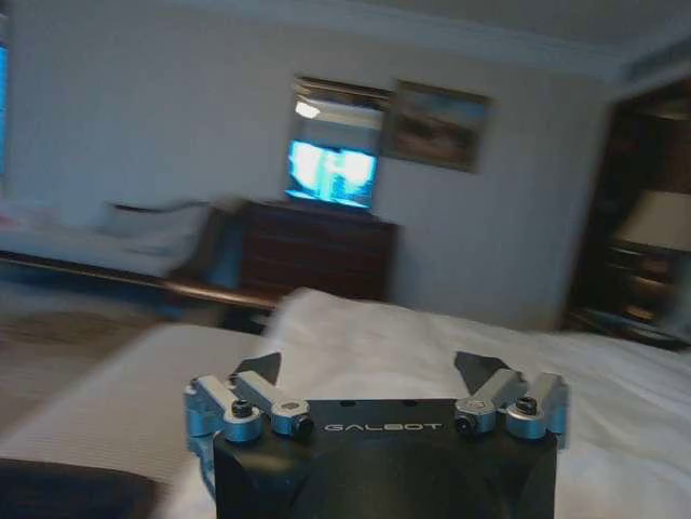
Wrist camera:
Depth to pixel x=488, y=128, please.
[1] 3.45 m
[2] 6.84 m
[1] 3.45 m

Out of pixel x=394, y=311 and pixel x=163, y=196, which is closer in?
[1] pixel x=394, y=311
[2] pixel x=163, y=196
[1] pixel x=394, y=311

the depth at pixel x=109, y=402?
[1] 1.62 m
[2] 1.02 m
[2] 1.02 m

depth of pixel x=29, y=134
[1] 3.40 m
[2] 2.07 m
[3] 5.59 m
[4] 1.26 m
[1] 3.40 m

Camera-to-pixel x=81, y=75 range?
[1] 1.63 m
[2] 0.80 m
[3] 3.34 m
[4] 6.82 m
[3] 3.34 m

